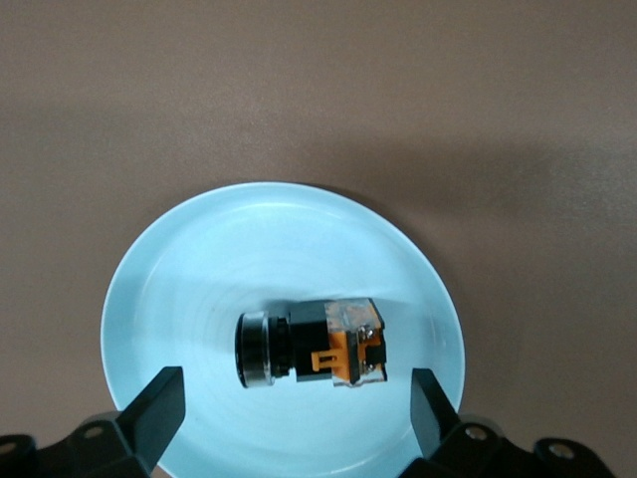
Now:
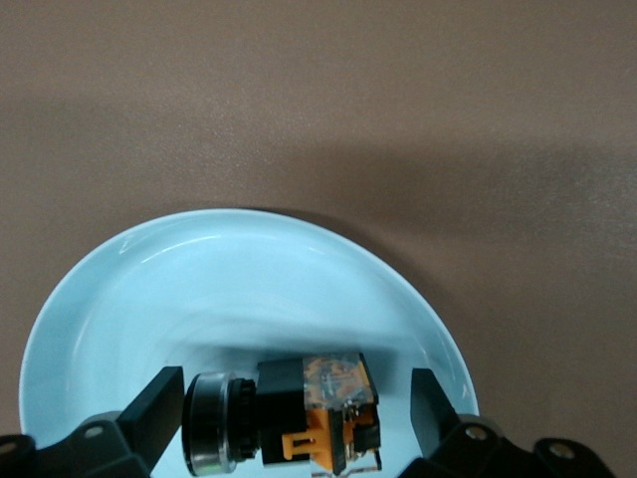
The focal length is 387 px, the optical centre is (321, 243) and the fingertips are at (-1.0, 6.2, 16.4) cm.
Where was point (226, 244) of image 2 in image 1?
[262, 212]
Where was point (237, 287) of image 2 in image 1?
[271, 246]
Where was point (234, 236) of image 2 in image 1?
[269, 205]
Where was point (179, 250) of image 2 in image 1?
[224, 217]
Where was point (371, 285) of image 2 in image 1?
[381, 244]
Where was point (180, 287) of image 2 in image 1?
[225, 248]
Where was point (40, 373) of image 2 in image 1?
[115, 319]
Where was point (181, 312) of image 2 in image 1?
[226, 268]
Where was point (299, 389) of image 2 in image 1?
[323, 320]
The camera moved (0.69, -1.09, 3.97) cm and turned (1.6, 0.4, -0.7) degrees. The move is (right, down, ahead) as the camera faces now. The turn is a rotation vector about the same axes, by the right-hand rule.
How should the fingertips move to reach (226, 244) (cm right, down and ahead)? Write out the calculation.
Match in image 1: (262, 212)
Lens distortion: small
Without the rotation = (262, 212) rotated by (-1.6, -0.4, 0.7) degrees = (260, 222)
Disparity in x = 260 − 226 = 34 px
Pixels from centre = 260 − 321 = -61 px
Depth = (focal length × move right − pixels from centre × move ahead) / disparity = (387 × 0.69 − (-61) × 3.97) / 34 = (267.03 − (-242.17)) / 34 = 509.2 / 34 = 15.0 cm
Right of the camera = (x − centre x) × depth / focal length = (226 − 321) × 15.0 / 387 = -3.7 cm
Down from the camera = (y − centre y) × depth / focal length = (244 − 243) × 15.0 / 387 = 0.0 cm
From the fingertips = (right, down, depth) − fingertips = (-3.7, 0.0, 15.0) − (-1.0, 6.2, 16.4) = (-2.7, -6.2, -1.4) cm
Would closing now pinch that exact spot? no
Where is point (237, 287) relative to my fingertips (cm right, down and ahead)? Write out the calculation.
Match in image 1: (271, 246)
Lens distortion: small
Without the rotation = (271, 246) rotated by (-1.6, -0.4, 0.7) degrees = (268, 256)
Disparity in x = 268 − 237 = 31 px
Pixels from centre = 268 − 321 = -53 px
Depth = (focal length × move right − pixels from centre × move ahead) / disparity = (387 × 0.69 − (-53) × 3.97) / 31 = (267.03 − (-210.41)) / 31 = 477.44 / 31 = 15.4 cm
Right of the camera = (x − centre x) × depth / focal length = (237 − 321) × 15.4 / 387 = -3.3 cm
Down from the camera = (y − centre y) × depth / focal length = (287 − 243) × 15.4 / 387 = 1.8 cm
From the fingertips = (right, down, depth) − fingertips = (-3.3, 1.8, 15.4) − (-1.0, 6.2, 16.4) = (-2.3, -4.4, -1.0) cm
Would closing now pinch that exact spot? no
